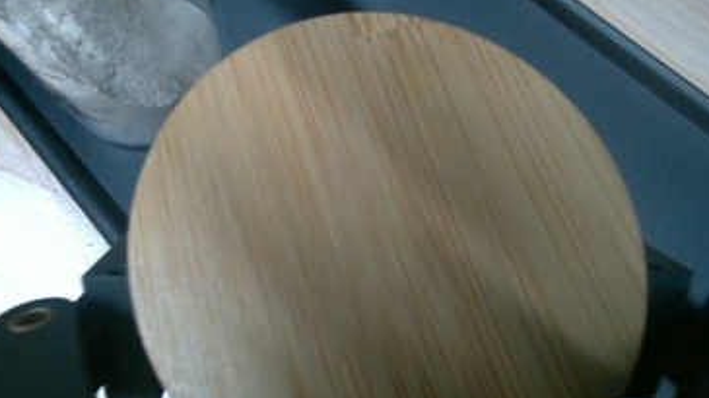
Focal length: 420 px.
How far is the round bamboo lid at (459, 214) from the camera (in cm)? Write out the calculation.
Physical size: about 6.2 cm
Edges: (133, 214), (636, 214)
Size in the image = 636 - 133 = 503 px
Depth = focal length * physical size / size in the image = 420 * 6.2 / 503 = 5.2 cm
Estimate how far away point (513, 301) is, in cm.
4.9
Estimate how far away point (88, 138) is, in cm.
14.7
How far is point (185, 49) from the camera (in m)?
0.120
